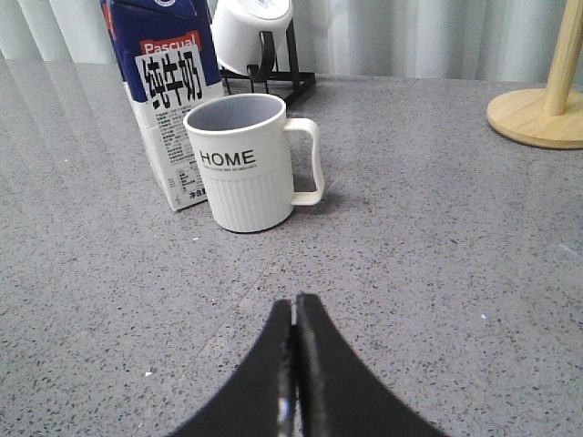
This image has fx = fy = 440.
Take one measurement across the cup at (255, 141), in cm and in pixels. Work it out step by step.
Physical size: about 11.5 cm
Opposite edges: (240, 94), (281, 222)
Apparent size = sqrt((281 - 240)^2 + (222 - 94)^2) = 134 px
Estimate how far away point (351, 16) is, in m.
0.66
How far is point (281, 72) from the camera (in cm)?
68.3
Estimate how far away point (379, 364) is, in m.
0.26
